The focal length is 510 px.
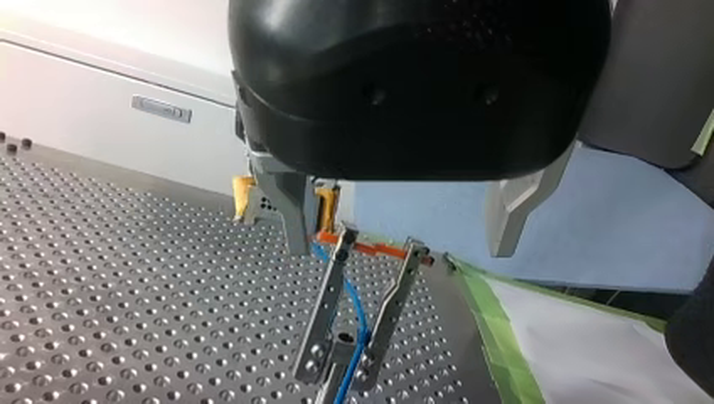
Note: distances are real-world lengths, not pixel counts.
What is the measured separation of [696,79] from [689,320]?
582 mm

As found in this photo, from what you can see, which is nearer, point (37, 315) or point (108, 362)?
point (108, 362)

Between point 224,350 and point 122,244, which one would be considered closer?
point 224,350

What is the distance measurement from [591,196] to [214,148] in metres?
0.733

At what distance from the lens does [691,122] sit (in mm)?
1015

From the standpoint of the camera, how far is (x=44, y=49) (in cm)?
101.4

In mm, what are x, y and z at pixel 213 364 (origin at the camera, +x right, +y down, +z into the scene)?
(-100, 97, 341)

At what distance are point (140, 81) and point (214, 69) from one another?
0.476 ft

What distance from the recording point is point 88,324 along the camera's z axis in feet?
1.137

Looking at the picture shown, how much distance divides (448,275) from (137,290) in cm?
35.7

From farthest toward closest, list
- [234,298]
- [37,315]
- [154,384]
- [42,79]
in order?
[42,79] > [234,298] > [37,315] > [154,384]

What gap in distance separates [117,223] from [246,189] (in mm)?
238

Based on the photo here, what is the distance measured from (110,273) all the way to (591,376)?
44.6cm

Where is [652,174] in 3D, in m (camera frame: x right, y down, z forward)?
(0.578, -0.087, 1.025)

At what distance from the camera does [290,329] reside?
0.410m

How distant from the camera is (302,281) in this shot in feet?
1.607

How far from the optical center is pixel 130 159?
1039mm

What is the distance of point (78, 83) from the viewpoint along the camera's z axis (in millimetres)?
1014

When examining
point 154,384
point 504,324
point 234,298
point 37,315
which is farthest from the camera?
point 504,324

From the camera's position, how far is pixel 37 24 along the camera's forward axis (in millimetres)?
1019

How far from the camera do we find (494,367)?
0.447m

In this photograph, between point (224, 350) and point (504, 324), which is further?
point (504, 324)

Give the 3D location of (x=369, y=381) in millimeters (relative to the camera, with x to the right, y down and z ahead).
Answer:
(3, 62, 195)
